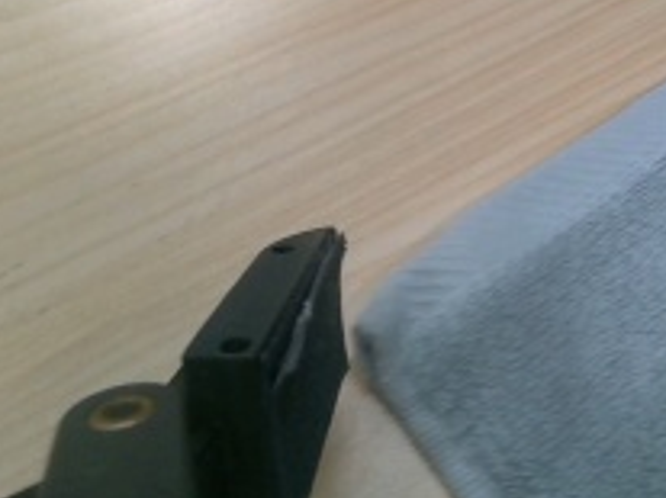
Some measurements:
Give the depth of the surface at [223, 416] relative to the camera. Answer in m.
0.07 metres.
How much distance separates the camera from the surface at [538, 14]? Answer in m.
0.18 metres.
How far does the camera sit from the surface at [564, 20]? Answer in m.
0.18 metres.
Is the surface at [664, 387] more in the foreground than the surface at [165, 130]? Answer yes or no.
Yes.
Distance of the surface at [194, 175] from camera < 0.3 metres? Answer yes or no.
Yes.
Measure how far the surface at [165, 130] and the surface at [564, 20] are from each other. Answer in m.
0.10 metres.
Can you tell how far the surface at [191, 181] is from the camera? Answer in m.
0.15 metres.
